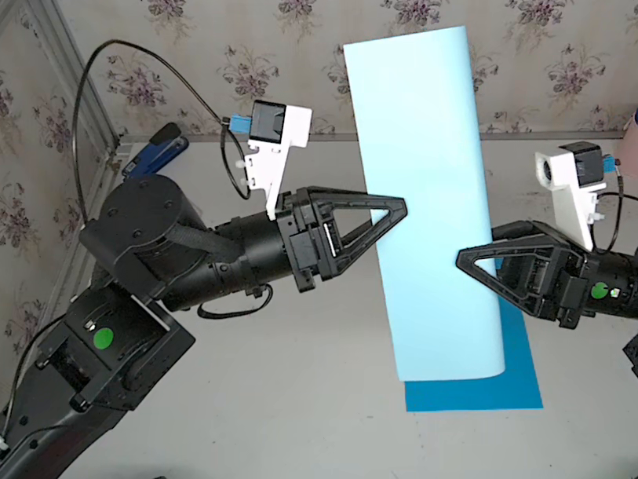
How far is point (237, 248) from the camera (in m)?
0.441
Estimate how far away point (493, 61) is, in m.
1.146
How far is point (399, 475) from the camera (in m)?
0.807
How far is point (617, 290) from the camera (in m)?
0.488
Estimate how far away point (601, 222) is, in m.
0.494
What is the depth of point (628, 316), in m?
0.507
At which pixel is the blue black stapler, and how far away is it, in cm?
(162, 148), 116.3 cm
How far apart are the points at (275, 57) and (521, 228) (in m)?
0.754
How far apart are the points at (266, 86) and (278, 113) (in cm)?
76.3
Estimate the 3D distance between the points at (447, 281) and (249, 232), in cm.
18.0
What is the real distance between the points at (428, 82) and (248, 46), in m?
0.743
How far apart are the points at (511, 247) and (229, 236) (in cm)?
22.6
